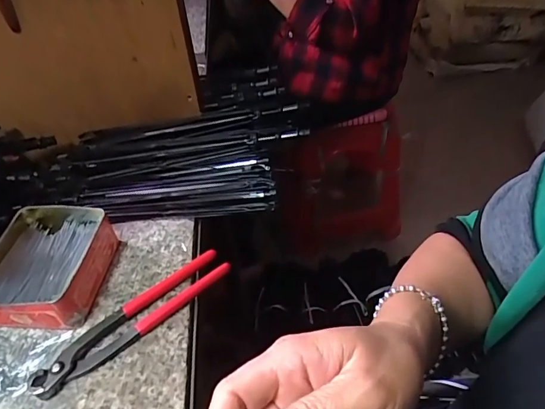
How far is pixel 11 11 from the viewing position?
516 millimetres

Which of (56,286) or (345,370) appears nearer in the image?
(345,370)

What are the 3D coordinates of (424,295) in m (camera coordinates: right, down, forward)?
(0.104, 0.062, 0.291)

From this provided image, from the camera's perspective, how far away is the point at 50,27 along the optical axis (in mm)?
528

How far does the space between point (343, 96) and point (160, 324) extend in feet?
2.62

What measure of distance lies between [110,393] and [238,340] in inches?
27.91

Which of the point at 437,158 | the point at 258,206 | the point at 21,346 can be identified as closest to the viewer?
the point at 21,346

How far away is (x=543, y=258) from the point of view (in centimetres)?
27.1

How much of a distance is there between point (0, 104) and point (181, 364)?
0.45 m

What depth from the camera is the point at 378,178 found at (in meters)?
1.51

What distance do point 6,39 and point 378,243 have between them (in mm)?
1209

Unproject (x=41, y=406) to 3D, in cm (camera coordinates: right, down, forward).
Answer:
(-19.5, 17.1, 37.2)

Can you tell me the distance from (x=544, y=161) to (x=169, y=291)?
0.35 meters

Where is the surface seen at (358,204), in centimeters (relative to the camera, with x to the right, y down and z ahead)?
(31.5, -0.1, 156.3)

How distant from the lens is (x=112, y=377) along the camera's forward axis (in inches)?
15.18

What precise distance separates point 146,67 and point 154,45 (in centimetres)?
3.4

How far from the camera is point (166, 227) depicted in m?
0.51

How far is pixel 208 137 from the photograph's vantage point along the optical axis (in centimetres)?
56.0

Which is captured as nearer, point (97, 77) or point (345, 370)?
point (345, 370)

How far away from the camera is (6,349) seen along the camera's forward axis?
0.41 metres

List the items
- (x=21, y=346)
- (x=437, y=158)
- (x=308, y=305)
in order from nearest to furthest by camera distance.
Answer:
(x=21, y=346), (x=308, y=305), (x=437, y=158)

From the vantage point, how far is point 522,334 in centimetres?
29.6

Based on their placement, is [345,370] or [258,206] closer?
[345,370]
